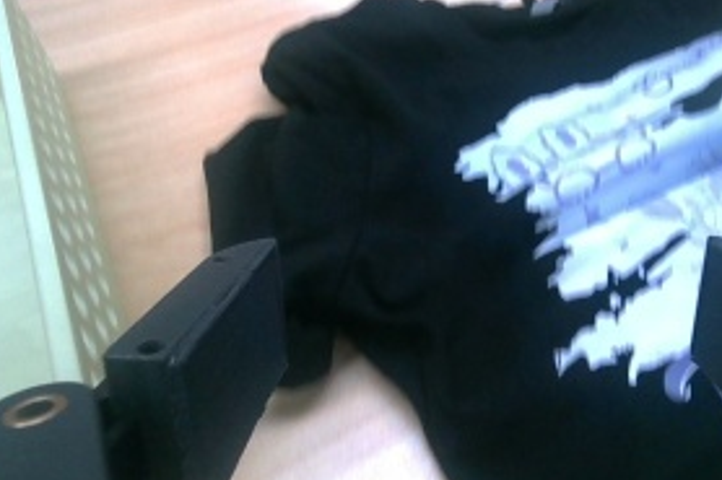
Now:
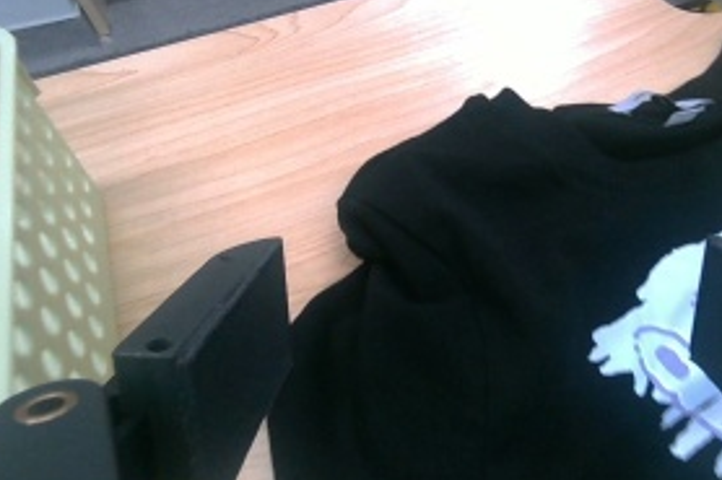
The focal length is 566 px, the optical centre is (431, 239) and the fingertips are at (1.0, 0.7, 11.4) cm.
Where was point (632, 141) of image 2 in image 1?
[503, 26]
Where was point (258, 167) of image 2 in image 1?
[199, 57]
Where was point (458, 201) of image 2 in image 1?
[359, 60]
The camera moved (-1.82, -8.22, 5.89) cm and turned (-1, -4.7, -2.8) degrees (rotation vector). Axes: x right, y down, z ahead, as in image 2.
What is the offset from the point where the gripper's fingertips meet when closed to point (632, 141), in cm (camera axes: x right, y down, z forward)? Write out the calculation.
Match in image 1: (503, 26)
Lens distortion: small
With the camera's turn undone = (503, 26) rotated by (1, 4.7, 2.8) degrees = (562, 16)
Disparity in y = 16 - 141 = -125 px
Pixels from centre = 16 - 239 = -223 px
Depth = (focal length * move down - pixels from centre * move ahead) / disparity = (566 * (-8.22) - (-223) * 5.89) / (-125) = (-4652.52 - (-1313.47)) / (-125) = -3339.05 / (-125) = 26.7 cm
Right of the camera = (x - centre x) * depth / focal length = (632 - 431) * 26.7 / 566 = 9.5 cm
Down from the camera = (y - centre y) * depth / focal length = (141 - 239) * 26.7 / 566 = -4.6 cm
Offset = (right, down, depth) - fingertips = (9.5, -4.6, 26.7) - (1.0, 0.7, 11.4) = (8.5, -5.3, 15.3) cm
Is that point where the fingertips would close? no
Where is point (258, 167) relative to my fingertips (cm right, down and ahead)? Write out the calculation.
Match in image 1: (199, 57)
Lens distortion: small
With the camera's turn undone = (199, 57) rotated by (1, 4.7, 2.8) degrees = (259, 42)
Disparity in y = 42 - 167 = -125 px
Pixels from centre = 42 - 239 = -197 px
Depth = (focal length * move down - pixels from centre * move ahead) / disparity = (566 * (-8.22) - (-197) * 5.89) / (-125) = (-4652.52 - (-1160.33)) / (-125) = -3492.19 / (-125) = 27.9 cm
Right of the camera = (x - centre x) * depth / focal length = (258 - 431) * 27.9 / 566 = -8.5 cm
Down from the camera = (y - centre y) * depth / focal length = (167 - 239) * 27.9 / 566 = -3.5 cm
Offset = (right, down, depth) - fingertips = (-8.5, -3.5, 27.9) - (1.0, 0.7, 11.4) = (-9.5, -4.2, 16.5) cm
Is that point where the fingertips would close? no
